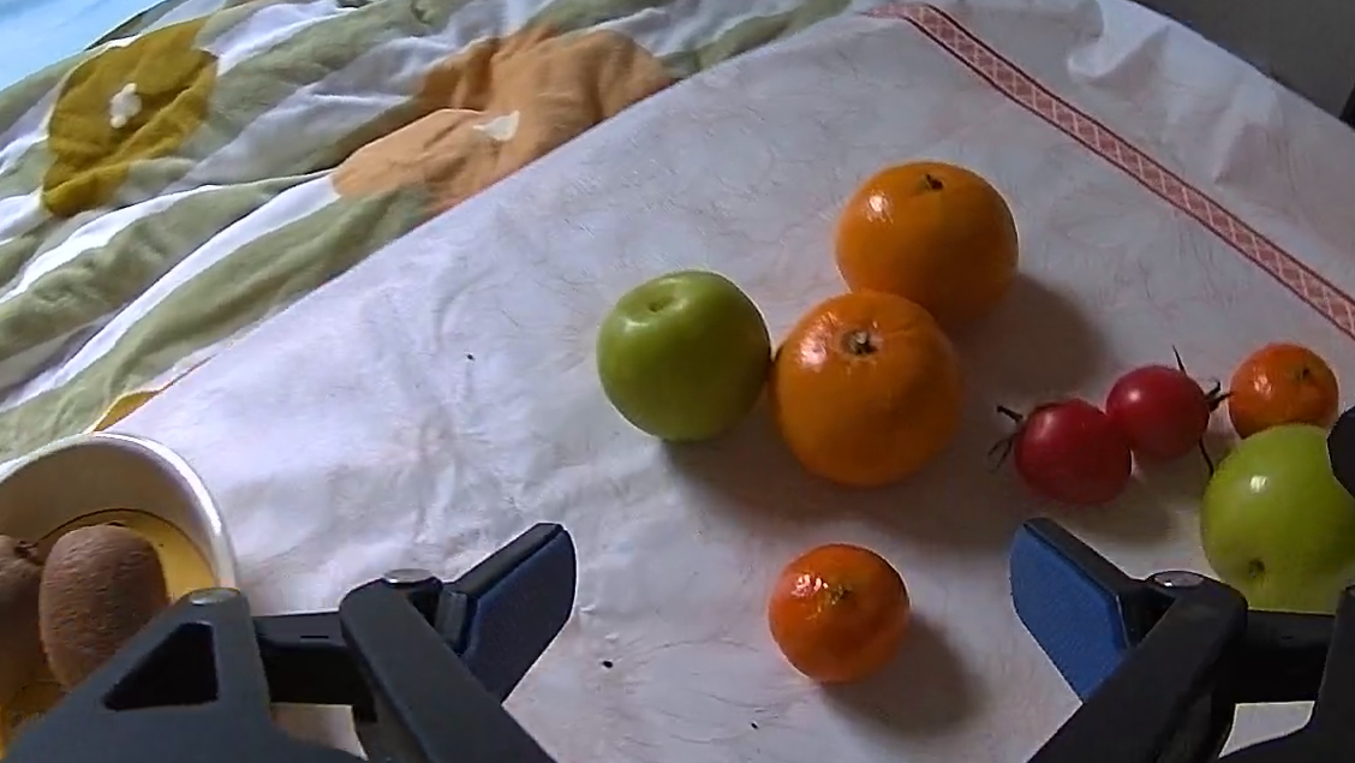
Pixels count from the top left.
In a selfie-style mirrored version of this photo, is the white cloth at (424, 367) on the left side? no
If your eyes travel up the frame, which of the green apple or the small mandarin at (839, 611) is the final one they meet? the green apple
